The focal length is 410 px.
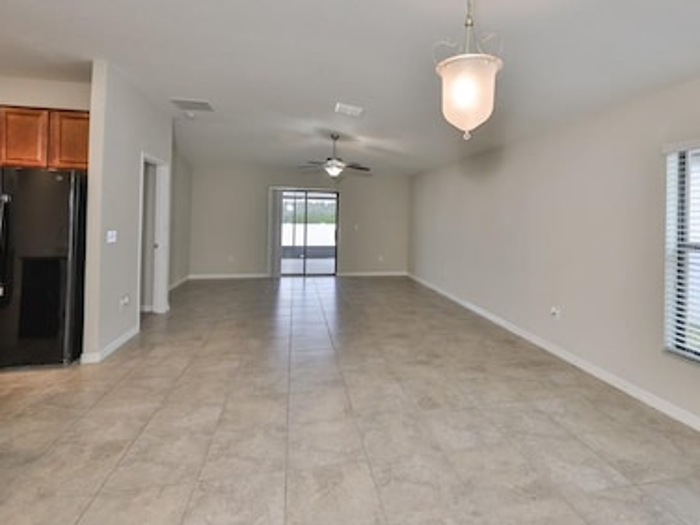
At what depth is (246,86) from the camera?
3842 millimetres

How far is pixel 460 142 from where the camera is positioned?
540 centimetres

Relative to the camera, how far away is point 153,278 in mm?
6066

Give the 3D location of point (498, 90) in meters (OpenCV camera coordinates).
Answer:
(1.27, -1.48, 3.26)

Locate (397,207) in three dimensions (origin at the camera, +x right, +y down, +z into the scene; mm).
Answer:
(1213, -1426, 9922)

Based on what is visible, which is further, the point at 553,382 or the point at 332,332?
the point at 332,332

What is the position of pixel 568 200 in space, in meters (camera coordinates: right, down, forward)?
(2.24, -0.66, 4.01)

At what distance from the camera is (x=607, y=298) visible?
3573mm

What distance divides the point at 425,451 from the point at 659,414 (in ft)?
6.14

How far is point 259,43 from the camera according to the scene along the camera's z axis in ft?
9.26

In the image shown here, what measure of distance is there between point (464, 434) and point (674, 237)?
6.86ft

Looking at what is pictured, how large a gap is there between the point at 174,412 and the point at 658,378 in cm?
355

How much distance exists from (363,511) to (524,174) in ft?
13.4

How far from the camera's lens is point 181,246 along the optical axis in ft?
27.6

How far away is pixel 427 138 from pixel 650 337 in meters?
3.46

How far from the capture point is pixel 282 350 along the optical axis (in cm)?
450

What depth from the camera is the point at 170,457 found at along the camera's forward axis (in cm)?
257

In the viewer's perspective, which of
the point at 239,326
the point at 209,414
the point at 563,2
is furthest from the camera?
the point at 239,326

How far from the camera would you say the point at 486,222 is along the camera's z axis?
5863 millimetres

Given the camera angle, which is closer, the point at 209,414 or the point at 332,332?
the point at 209,414

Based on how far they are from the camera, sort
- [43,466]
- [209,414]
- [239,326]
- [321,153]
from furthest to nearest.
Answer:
[321,153]
[239,326]
[209,414]
[43,466]

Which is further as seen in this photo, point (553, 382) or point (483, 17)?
point (553, 382)

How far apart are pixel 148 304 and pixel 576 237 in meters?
5.65
